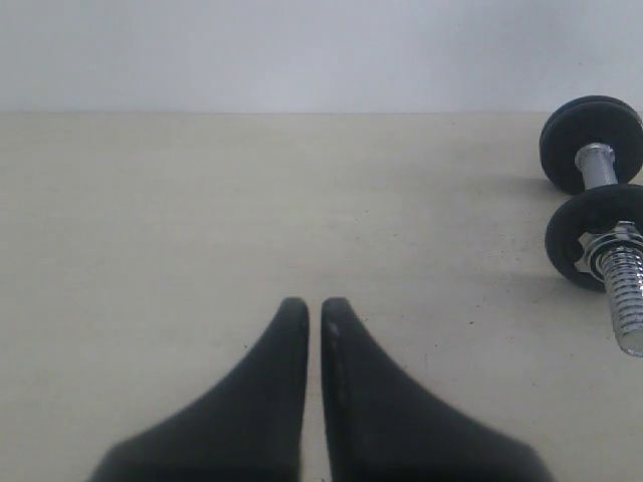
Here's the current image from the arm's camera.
1. Estimate how far from the lens pixel 555,185 is.
(A) 3.066 metres
(B) 0.918 metres
(C) 1.678 metres
(D) 0.502 metres
(D) 0.502 metres
2. Need to know if pixel 145,72 is further from the camera than pixel 346,170.
(A) No
(B) Yes
(B) Yes
3. Is it more than 1 metre from the camera to pixel 252,174?
(A) No
(B) Yes
(A) No
4. Let me check the distance from pixel 514,304 to pixel 555,185.
(A) 1.021 metres
(B) 0.586 metres
(C) 0.336 metres
(D) 0.193 metres
(D) 0.193 metres
5. Pixel 273,149 and pixel 514,304: which of them is farther from the lens?
(A) pixel 273,149
(B) pixel 514,304
(A) pixel 273,149
